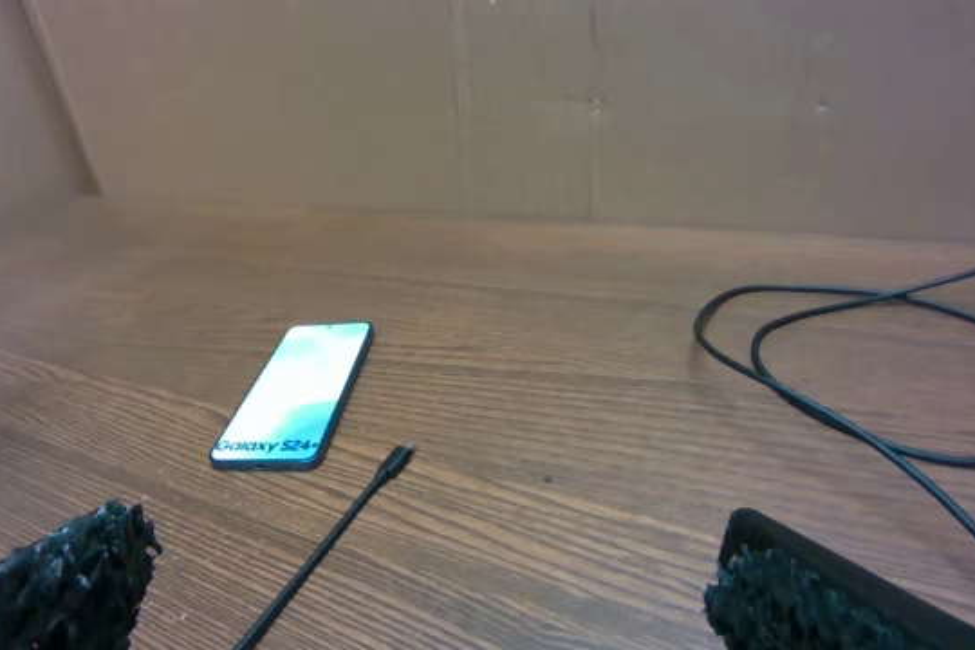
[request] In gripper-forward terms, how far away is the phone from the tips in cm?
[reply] 25.1cm
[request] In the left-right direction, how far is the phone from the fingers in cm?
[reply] left 10.5cm
